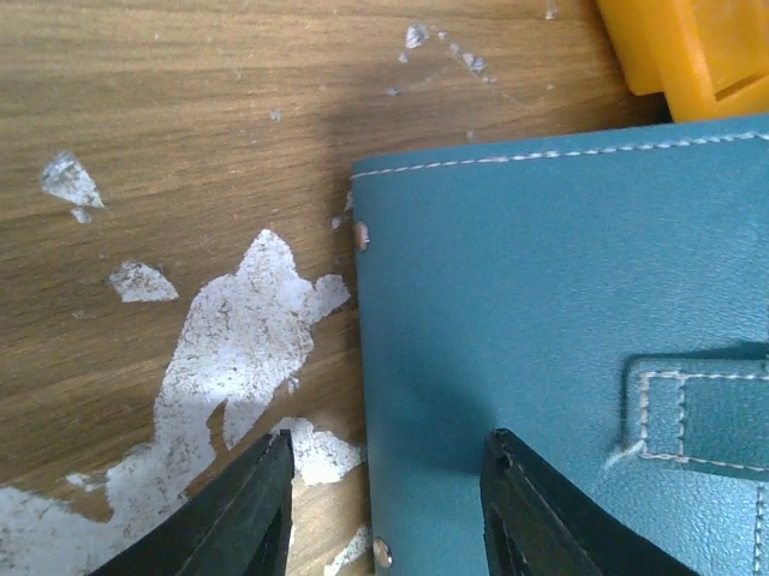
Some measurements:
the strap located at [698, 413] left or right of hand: right
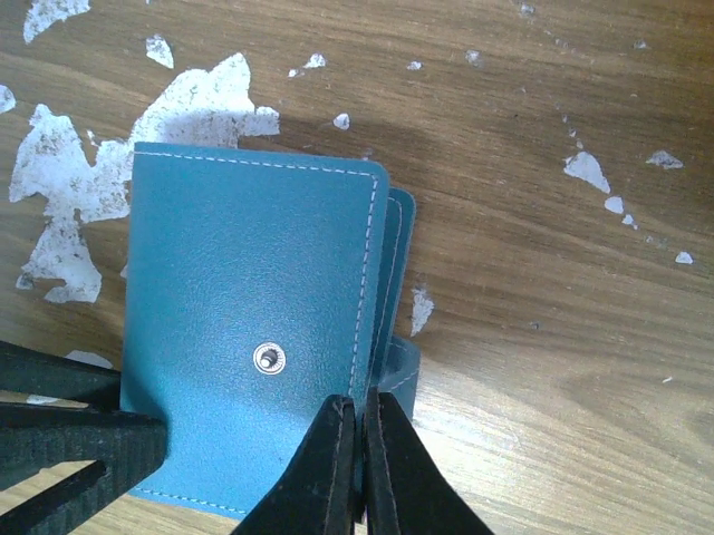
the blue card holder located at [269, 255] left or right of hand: left
